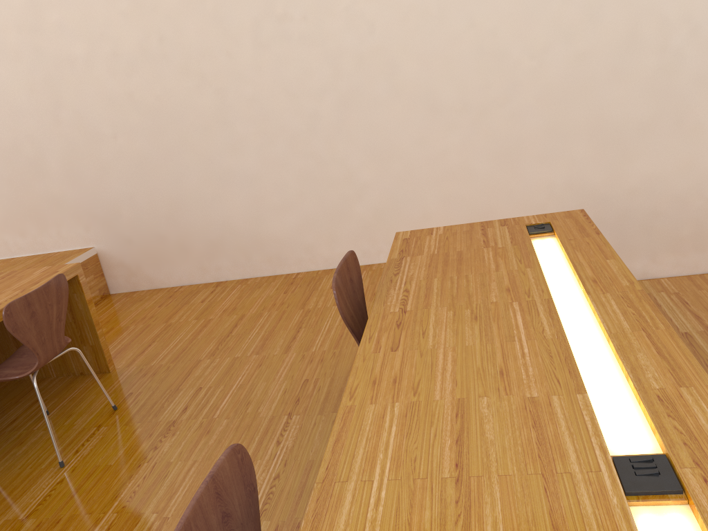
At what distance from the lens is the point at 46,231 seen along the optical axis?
4.49 meters

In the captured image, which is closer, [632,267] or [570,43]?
[570,43]

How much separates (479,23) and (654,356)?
2754 mm

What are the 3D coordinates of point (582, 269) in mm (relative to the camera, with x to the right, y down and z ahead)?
(690, 14, 1852)

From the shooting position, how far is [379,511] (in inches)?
40.3

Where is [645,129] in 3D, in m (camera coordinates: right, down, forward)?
(1.72, -0.80, 3.62)

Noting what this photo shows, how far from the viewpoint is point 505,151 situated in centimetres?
379

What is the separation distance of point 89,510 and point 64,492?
0.64 ft

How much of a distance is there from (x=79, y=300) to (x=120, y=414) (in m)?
0.68

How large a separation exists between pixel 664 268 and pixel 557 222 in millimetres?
1950

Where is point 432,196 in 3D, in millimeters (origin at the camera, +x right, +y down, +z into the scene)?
(506, -448, 3955)

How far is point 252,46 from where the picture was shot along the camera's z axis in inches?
150

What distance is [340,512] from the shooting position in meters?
1.04

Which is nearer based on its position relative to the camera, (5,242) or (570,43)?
(570,43)

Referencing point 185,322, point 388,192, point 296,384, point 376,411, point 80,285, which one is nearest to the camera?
point 376,411

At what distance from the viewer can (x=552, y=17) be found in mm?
3495

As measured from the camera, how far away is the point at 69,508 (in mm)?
2183

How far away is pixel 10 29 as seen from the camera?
4017 millimetres

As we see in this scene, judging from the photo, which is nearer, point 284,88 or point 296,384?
point 296,384

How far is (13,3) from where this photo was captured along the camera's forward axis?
3.96 meters

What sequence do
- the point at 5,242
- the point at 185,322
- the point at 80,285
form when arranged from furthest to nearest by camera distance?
the point at 5,242, the point at 185,322, the point at 80,285

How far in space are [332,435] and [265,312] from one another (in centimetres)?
245

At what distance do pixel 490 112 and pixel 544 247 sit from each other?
1.79 metres
